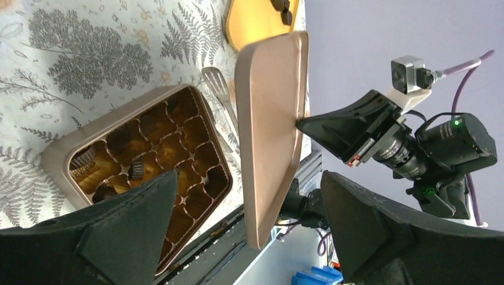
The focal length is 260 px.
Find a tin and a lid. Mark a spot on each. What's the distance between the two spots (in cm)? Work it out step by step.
Tin: at (60, 155), depth ≈ 23.1 cm
Lid: at (274, 119), depth ≈ 24.1 cm
Difference in the image plane ≈ 19.9 cm
Depth difference = 24.1 - 23.1 = 1.0 cm
Straight-line distance = sqrt(difference in the image plane^2 + depth difference^2) = sqrt(19.9^2 + 1.0^2) = 19.9 cm
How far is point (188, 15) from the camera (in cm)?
39.1
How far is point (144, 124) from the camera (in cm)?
31.9
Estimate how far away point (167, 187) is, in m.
0.13
